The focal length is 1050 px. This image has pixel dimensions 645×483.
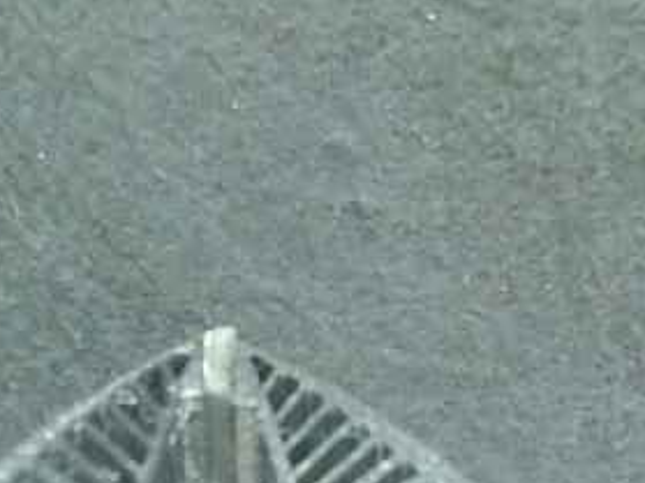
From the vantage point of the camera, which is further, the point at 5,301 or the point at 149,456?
the point at 5,301

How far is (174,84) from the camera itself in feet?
0.476

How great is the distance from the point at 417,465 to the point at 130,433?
0.030 metres

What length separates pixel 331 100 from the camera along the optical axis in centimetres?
14.4

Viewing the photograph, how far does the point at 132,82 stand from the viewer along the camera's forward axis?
146 mm

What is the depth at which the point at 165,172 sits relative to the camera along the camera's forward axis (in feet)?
0.474

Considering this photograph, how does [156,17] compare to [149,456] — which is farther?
[156,17]

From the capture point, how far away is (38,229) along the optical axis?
146 mm

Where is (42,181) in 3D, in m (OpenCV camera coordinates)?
(-0.039, -0.008, 0.146)

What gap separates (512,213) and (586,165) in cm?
1.2

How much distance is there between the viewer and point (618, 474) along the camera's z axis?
139 mm

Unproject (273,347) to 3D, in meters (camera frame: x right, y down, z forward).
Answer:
(-0.007, 0.014, 0.142)

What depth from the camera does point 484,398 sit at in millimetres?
140

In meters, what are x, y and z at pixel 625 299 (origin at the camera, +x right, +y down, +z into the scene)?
(0.040, 0.008, 0.140)

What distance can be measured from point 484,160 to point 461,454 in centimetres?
3.9

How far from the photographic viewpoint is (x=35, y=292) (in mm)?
145

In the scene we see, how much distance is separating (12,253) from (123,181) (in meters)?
0.018

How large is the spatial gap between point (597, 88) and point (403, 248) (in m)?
0.034

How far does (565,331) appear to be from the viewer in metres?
0.140

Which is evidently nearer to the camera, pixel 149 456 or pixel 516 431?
pixel 149 456

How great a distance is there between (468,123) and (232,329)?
1.69 inches
